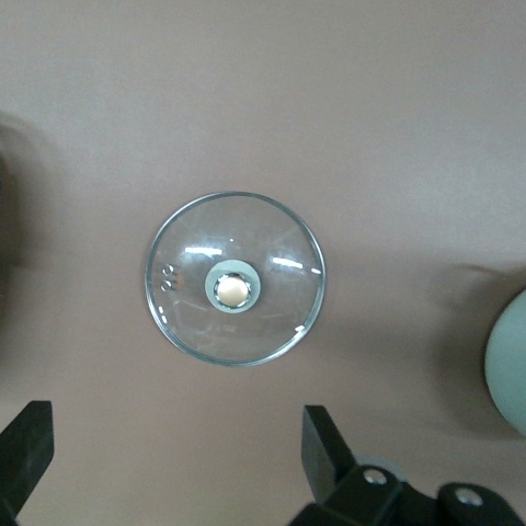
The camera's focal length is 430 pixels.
**Question:** How far is the lid @ (237,273) from my fingertips?
A. 22 centimeters
B. 37 centimeters
**Answer:** B

